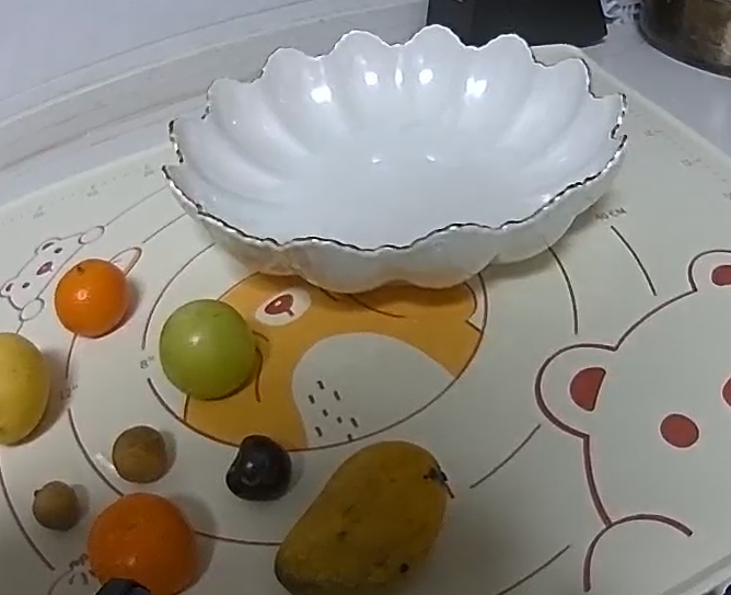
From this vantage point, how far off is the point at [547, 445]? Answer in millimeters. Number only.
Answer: 293
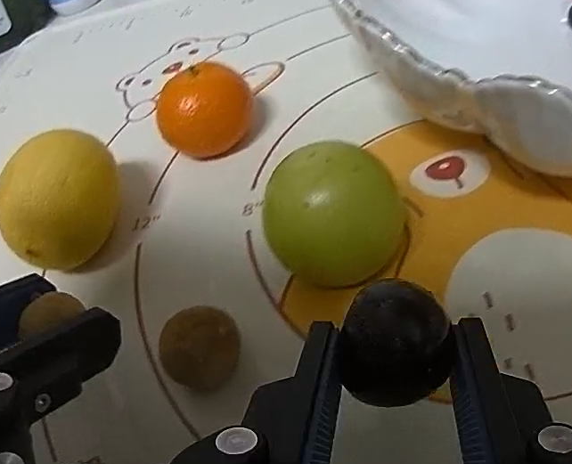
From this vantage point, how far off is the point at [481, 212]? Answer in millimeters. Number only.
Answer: 200
